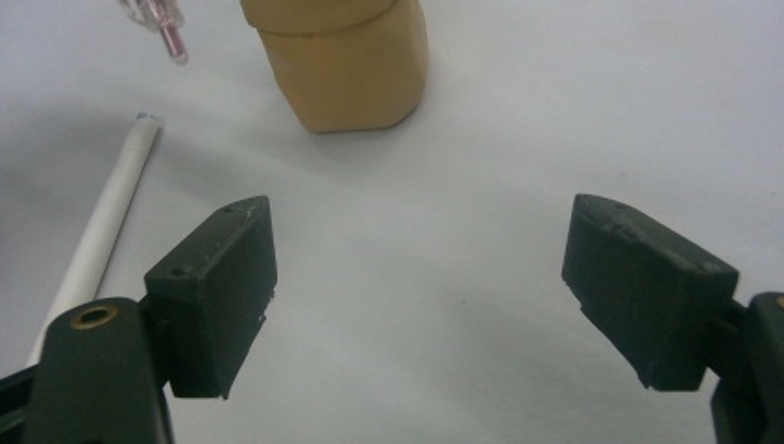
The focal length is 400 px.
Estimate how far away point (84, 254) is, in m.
0.174
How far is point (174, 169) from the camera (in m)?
0.207
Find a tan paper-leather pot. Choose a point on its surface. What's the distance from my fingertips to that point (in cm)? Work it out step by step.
Where the fingertips would meet: pixel (423, 245), depth ≈ 11.2 cm
Tan paper-leather pot: pixel (344, 45), depth ≈ 15.0 cm
Ahead = object depth - fingertip depth = 15.0 - 11.2 = 3.8 cm
Right of the fingertips ≈ -2.6 cm
Down from the fingertips ≈ -7.3 cm
Total distance = √(ahead² + right² + down²) = √(3.8² + (-2.6)² + (-7.3)²) = 8.6 cm
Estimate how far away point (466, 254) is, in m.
0.153
